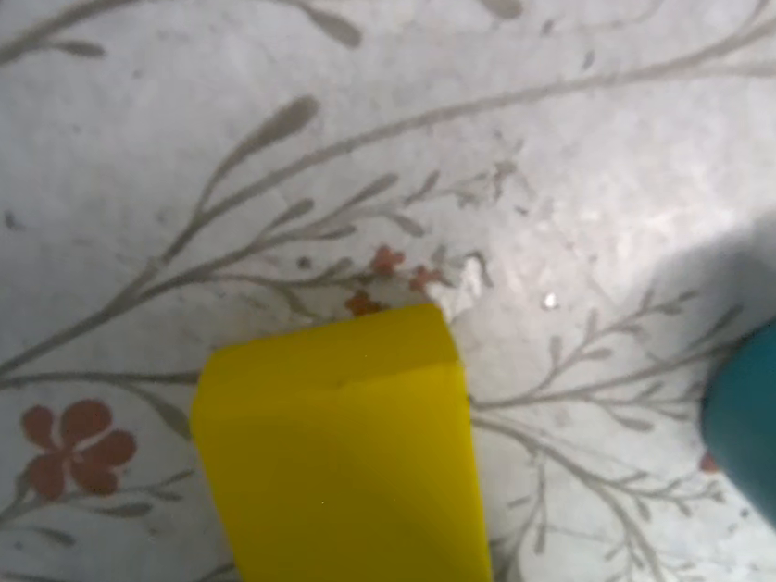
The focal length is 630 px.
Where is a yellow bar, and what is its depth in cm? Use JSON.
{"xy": [344, 540], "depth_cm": 7.4}
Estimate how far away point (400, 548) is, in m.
0.076
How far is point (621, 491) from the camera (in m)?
0.094
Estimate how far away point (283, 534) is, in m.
0.073
